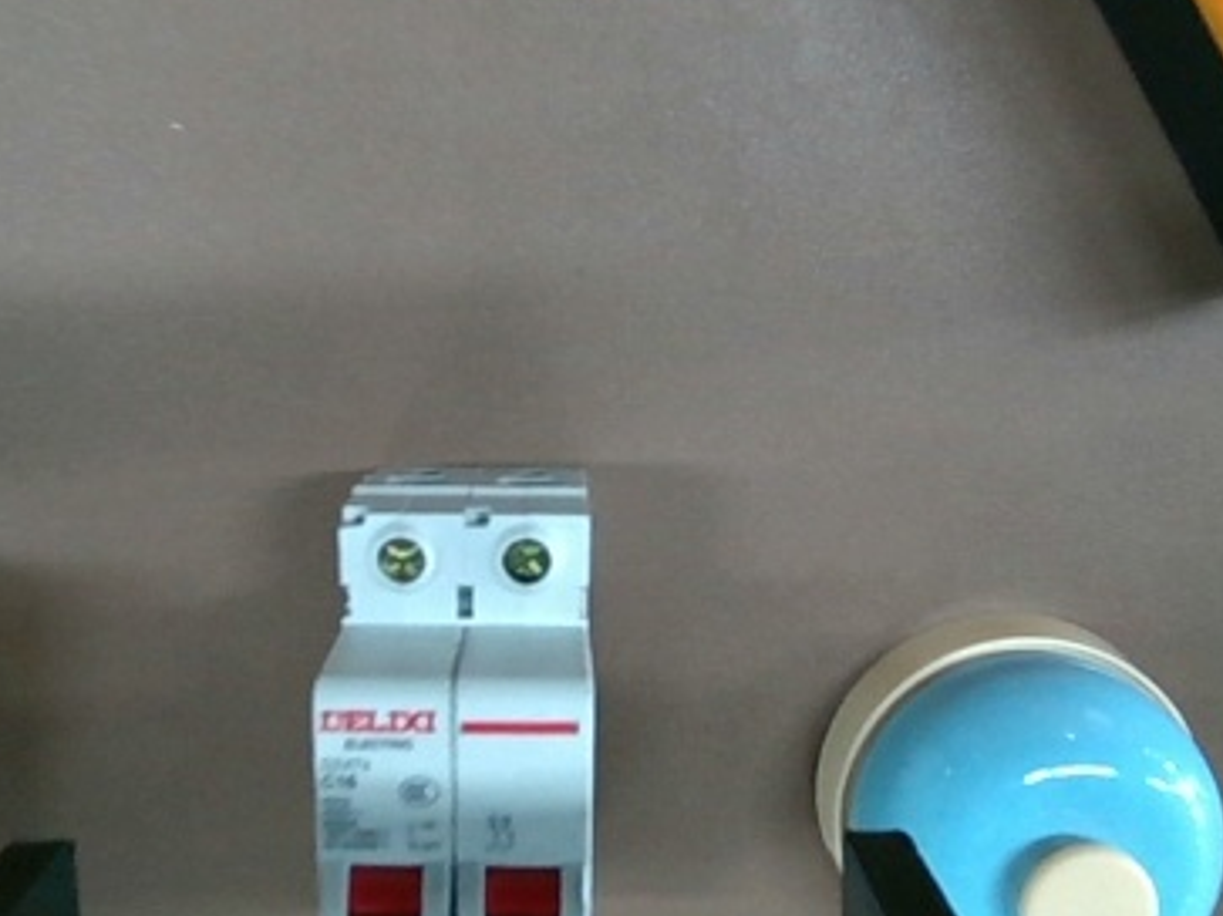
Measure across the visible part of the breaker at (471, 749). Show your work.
True span ≈ 3.5 cm
Opposite edges: (315, 749), (591, 749)
Span in the image = 591 - 315 = 276 px
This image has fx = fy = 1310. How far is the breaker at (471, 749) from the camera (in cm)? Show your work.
Depth = focal length * true span / span in the image = 1310 * 3.5 / 276 = 16.6 cm
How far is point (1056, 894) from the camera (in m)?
0.190
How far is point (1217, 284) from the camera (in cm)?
21.7
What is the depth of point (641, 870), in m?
0.234
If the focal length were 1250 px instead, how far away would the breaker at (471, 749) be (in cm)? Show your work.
Depth = focal length * true span / span in the image = 1250 * 3.5 / 276 = 15.9 cm
